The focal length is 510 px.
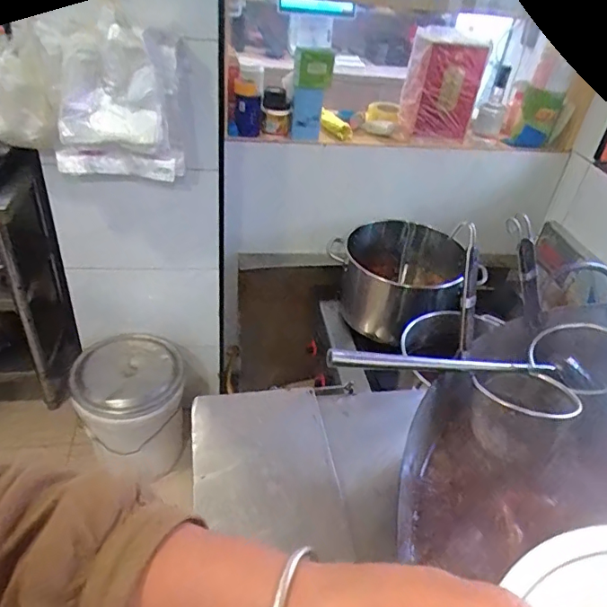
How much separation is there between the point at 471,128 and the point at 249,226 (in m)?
0.786

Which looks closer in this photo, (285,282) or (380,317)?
(380,317)

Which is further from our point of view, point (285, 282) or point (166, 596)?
point (285, 282)

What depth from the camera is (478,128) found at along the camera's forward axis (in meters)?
1.639

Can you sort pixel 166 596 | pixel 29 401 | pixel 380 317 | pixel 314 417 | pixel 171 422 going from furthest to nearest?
pixel 29 401 > pixel 380 317 > pixel 171 422 > pixel 314 417 > pixel 166 596

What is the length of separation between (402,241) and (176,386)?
2.642 feet

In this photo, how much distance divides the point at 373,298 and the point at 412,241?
0.214 m

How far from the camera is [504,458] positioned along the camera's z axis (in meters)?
0.652

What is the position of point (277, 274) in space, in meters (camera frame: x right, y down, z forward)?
(-0.088, -0.101, 1.766)

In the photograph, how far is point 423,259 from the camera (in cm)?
159.4

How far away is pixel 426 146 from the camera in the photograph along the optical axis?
1.675 meters

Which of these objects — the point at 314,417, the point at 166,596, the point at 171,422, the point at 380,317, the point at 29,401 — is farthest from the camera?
the point at 29,401

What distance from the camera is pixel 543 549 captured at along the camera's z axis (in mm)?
219

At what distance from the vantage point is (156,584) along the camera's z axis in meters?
0.231

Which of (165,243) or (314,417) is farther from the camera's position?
(165,243)

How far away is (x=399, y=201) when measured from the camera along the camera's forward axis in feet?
5.611

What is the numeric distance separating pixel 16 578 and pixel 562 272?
32.83 inches

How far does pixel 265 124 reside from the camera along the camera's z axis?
1.629m

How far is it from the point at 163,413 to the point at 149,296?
17.20 inches

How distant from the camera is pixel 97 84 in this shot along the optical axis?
4.330 feet

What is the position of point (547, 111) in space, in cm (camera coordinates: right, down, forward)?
(77.9, -61.3, 163.6)

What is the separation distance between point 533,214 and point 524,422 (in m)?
1.293

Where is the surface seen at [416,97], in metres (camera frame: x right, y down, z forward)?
(0.353, -0.645, 1.603)
